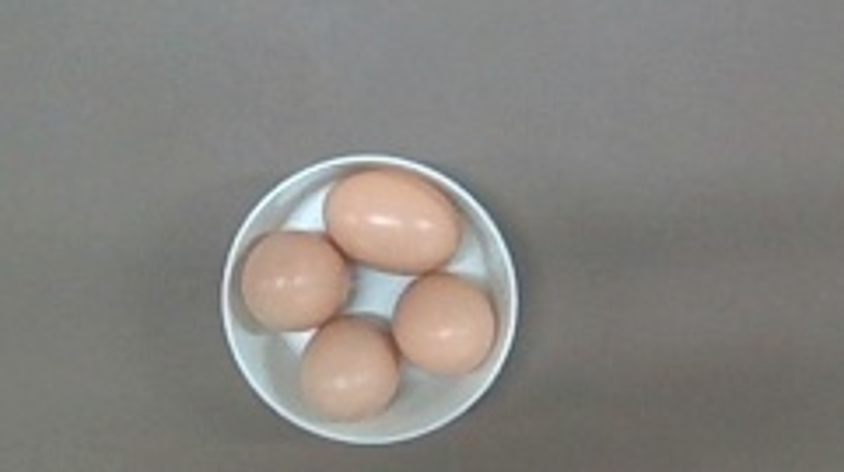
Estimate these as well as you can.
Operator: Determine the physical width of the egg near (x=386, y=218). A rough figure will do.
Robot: 57 millimetres
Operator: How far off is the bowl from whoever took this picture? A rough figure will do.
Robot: 562 millimetres
